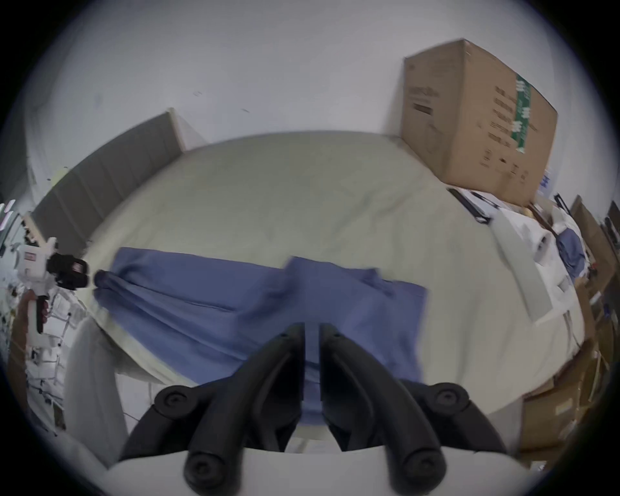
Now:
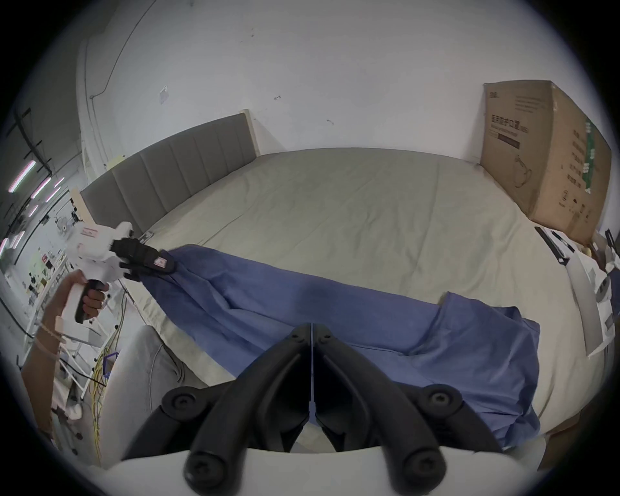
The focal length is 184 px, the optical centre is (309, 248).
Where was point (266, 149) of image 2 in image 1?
[191, 144]
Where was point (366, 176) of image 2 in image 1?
[267, 159]
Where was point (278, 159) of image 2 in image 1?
[199, 153]
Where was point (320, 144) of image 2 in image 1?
[240, 133]
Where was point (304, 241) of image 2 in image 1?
[193, 227]
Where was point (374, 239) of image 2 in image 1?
[247, 216]
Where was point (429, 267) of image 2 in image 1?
[289, 235]
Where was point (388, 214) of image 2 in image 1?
[268, 192]
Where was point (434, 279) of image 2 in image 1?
[291, 244]
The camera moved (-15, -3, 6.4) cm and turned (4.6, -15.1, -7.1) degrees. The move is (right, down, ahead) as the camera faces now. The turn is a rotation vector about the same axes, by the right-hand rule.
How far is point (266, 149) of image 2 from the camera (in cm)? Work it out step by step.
Match in image 1: (191, 144)
Lens distortion: too large to triangulate
Depth: about 123.0 cm
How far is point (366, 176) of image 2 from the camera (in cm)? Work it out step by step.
Match in image 1: (267, 159)
Lens distortion: too large to triangulate
Depth: about 59.1 cm
